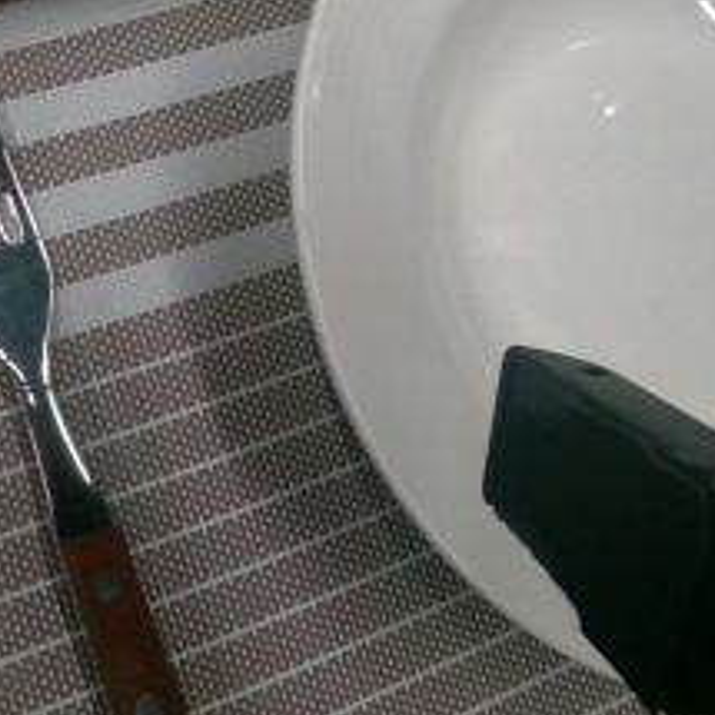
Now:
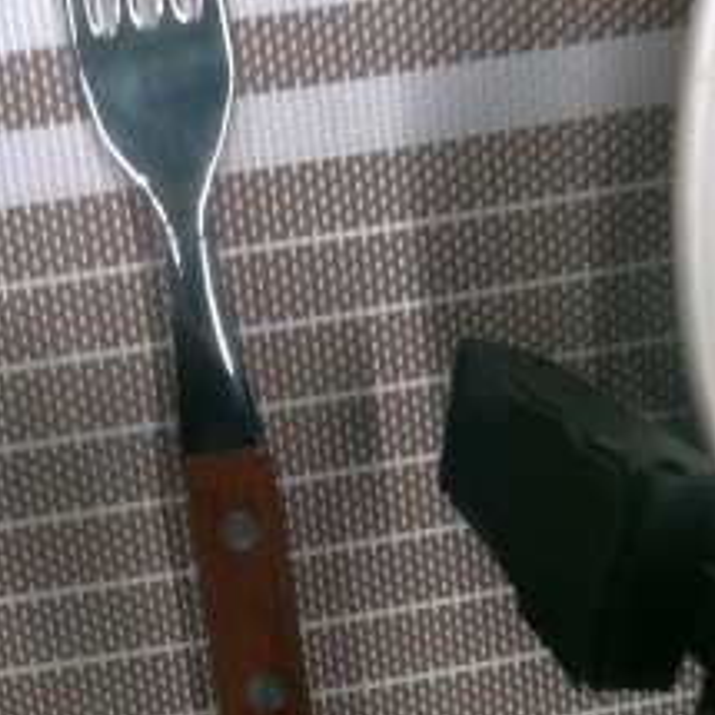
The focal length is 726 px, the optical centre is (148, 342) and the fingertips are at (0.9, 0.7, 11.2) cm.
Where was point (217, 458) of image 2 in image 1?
[83, 538]
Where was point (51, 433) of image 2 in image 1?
out of view
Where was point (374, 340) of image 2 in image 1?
[182, 435]
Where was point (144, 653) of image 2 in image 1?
[58, 705]
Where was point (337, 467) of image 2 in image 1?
[159, 536]
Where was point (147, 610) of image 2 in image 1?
[56, 669]
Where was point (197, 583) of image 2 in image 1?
[89, 638]
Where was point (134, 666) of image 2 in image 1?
out of view
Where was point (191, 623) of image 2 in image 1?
[90, 673]
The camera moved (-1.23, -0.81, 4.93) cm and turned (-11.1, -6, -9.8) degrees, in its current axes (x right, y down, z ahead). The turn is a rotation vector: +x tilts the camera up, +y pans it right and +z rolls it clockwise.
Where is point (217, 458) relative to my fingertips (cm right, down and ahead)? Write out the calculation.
In image 1: (83, 538)
Lens distortion: small
With the camera's turn undone = (83, 538) rotated by (11.1, 6, 9.8) degrees = (140, 386)
Shift in x = 140 − 217 = -77 px
Pixels from centre = 140 − 148 = -8 px
Depth = (focal length × move right − pixels from centre × move ahead) / shift = (726 × (-1.23) − (-8) × 4.93) / (-77) = (-892.98 − (-39.44)) / (-77) = -853.54 / (-77) = 11.1 cm
Right of the camera = (x − centre x) × depth / focal length = (217 − 148) × 11.1 / 726 = 1.1 cm
Down from the camera = (y − centre y) × depth / focal length = (458 − 342) × 11.1 / 726 = 1.8 cm
From the fingertips = (right, down, depth) − fingertips = (1.1, 1.8, 11.1) − (0.9, 0.7, 11.2) = (0.2, 1.1, -0.1) cm
Between the fingers? maybe
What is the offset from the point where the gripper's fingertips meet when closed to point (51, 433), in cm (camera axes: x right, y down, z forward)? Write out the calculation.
In image 1: out of view, so can't triangulate
Depth by eye ≈ 11.8 cm
Right of the camera = (x − centre x) × depth / focal length = (51 − 148) × 11.8 / 726 = -1.6 cm
Down from the camera = (y − centre y) × depth / focal length = (433 − 342) × 11.8 / 726 = 1.5 cm
From the fingertips = (right, down, depth) − fingertips = (-1.6, 1.5, 11.8) − (0.9, 0.7, 11.2) = (-2.5, 0.8, 0.6) cm
Between the fingers? maybe
